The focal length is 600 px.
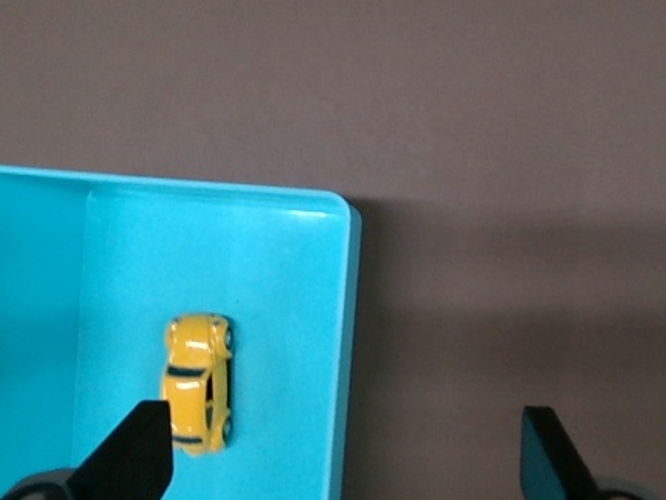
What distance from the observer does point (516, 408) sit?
0.430 m

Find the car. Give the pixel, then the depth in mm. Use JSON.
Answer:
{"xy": [200, 379], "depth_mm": 440}

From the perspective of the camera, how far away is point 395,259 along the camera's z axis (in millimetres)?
440

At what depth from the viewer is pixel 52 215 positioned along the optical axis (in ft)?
1.507

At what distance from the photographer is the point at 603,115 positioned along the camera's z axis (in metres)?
0.400

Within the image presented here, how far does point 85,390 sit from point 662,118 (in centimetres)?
48.7

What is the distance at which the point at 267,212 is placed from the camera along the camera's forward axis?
18.02 inches

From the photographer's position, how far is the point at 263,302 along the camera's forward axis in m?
0.465

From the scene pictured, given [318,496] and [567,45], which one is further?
[318,496]

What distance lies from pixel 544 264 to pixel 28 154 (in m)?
0.414

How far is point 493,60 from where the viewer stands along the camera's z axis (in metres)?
0.413

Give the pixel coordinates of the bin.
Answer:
(166, 187)

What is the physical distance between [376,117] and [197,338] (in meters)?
0.209

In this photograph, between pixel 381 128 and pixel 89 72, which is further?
pixel 89 72

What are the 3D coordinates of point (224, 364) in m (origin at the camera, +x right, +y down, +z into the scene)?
(-0.080, 0.085, 0.462)

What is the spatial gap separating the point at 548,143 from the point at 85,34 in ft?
1.209

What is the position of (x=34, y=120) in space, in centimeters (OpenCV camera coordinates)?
(-23.9, -10.5, 49.3)

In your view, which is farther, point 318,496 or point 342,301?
point 318,496

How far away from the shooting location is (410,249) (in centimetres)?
43.7
